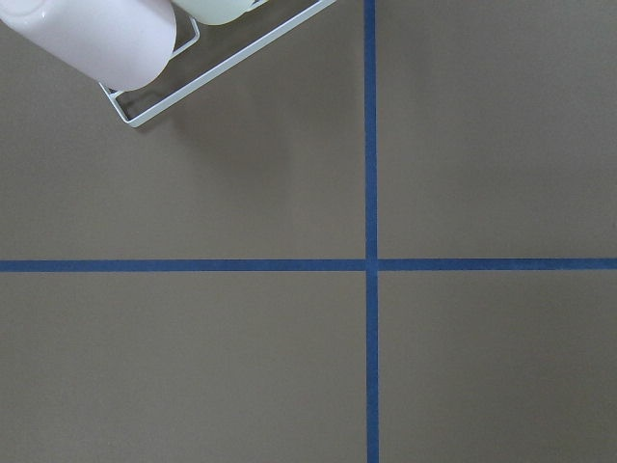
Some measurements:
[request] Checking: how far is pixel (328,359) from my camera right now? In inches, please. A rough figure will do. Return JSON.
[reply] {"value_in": 15}
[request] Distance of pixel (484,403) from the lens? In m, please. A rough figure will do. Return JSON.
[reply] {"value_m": 0.37}
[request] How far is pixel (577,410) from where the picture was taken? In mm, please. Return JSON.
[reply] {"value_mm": 369}
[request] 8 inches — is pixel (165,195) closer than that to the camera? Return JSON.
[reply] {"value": false}
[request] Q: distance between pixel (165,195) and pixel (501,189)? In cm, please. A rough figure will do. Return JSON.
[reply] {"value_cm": 28}
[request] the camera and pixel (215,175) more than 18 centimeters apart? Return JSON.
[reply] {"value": true}
